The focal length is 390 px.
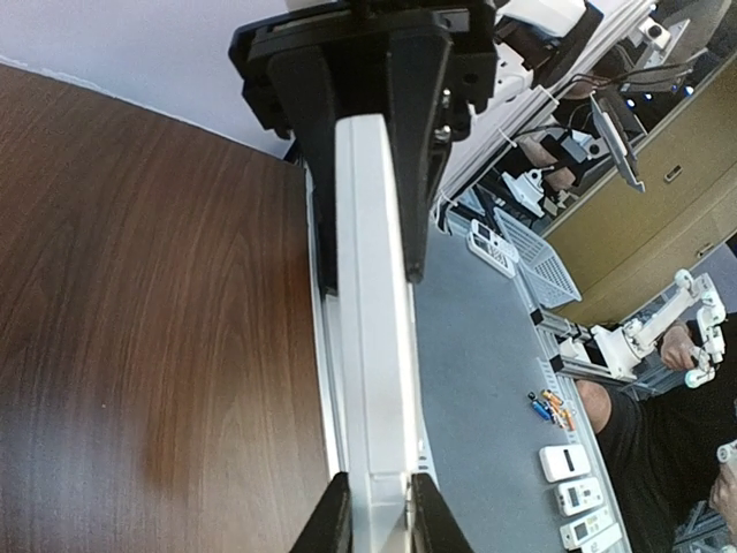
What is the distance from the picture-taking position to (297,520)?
0.895 ft

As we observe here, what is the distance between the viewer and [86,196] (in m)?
0.320

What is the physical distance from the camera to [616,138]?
53.2 centimetres

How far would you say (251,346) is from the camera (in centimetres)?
35.1

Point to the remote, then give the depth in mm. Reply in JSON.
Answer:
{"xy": [374, 346], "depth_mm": 88}

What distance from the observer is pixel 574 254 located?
9.171ft

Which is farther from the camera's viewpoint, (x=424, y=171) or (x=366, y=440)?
(x=424, y=171)

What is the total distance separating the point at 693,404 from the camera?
0.689m

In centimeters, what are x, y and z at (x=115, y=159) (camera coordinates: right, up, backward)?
(-31.1, 15.2, -37.0)

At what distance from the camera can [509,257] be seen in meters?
0.846

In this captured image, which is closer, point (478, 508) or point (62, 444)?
point (62, 444)

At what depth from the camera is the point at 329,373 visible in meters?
0.387

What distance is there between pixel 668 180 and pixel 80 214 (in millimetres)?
3007

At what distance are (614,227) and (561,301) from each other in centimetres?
201.0

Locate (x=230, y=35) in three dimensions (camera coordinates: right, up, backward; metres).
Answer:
(-0.211, 0.362, -0.447)

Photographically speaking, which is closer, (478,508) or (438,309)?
(478,508)

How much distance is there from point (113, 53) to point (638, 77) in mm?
853

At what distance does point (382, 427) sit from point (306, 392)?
0.292m
